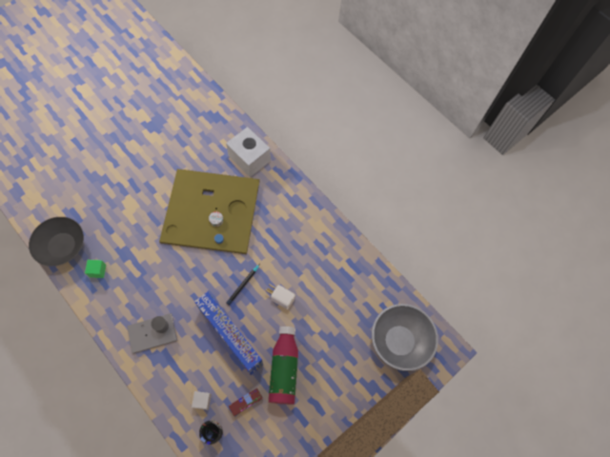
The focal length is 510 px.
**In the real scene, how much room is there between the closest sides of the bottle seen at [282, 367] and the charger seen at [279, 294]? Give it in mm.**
40

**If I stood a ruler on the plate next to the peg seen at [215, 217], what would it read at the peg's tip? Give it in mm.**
14

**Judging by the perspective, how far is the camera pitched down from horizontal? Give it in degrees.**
67

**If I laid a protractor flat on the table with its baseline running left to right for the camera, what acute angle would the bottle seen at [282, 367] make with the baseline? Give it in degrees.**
86

